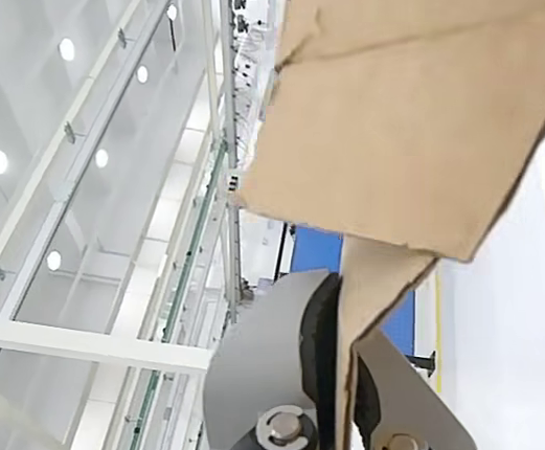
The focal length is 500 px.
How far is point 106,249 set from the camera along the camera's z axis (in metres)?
7.31

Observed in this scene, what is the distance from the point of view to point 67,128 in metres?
5.59

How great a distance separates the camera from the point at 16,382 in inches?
198.49

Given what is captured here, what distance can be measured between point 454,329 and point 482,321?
459 millimetres

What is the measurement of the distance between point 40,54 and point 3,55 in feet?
1.87

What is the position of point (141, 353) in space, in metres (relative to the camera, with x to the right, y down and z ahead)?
(-0.911, 0.886, 3.511)

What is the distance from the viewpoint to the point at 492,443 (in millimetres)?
1974

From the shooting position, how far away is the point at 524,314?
195.9 centimetres

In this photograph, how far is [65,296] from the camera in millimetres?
5994

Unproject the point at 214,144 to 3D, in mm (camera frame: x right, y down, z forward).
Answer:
(-1036, -1442, 9860)

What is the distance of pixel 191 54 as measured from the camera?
9.53 meters

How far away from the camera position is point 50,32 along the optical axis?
7242 mm

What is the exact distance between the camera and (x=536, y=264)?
6.404 feet

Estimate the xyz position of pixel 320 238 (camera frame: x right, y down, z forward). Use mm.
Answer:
(359, 97, 3770)
